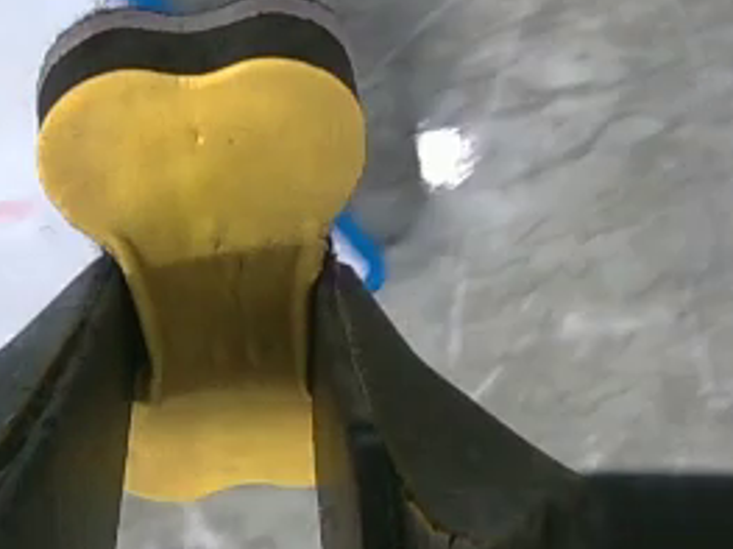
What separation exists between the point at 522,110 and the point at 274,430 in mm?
189

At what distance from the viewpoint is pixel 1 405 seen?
0.092 meters

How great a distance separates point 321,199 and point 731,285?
0.229 m

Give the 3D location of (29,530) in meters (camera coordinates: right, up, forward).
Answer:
(-0.025, -0.019, 0.080)

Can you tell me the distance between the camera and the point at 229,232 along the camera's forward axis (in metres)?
0.126

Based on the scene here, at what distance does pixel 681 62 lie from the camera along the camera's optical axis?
0.302 m

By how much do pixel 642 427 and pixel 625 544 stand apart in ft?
1.069

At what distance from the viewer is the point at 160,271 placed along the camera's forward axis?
129 millimetres

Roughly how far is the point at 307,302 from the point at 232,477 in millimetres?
33

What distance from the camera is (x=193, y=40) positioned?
0.393 feet

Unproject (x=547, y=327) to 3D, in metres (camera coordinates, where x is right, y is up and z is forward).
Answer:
(0.054, -0.015, 0.342)

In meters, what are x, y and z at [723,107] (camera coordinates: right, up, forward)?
(0.096, 0.046, 0.304)

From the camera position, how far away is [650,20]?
298 millimetres

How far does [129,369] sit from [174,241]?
0.018m

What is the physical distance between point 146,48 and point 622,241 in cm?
23.1

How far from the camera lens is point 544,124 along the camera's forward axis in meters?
0.317

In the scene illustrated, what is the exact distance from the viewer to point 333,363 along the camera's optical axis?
11.2 centimetres

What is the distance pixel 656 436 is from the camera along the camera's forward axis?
349mm
